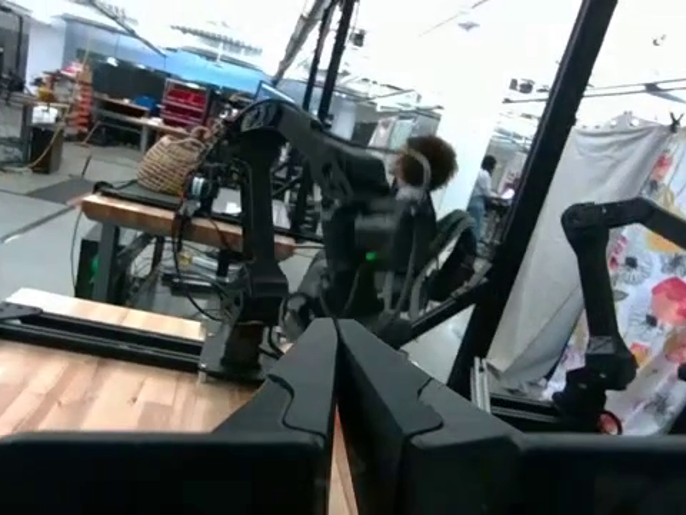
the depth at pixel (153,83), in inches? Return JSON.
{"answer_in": 194.6}
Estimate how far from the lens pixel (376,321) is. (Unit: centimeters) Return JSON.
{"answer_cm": 56.3}
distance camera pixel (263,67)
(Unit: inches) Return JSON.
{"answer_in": 197.1}
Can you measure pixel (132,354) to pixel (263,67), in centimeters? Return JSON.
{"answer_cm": 491.1}
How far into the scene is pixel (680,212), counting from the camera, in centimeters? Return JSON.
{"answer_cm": 238.2}
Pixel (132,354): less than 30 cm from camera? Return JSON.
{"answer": false}
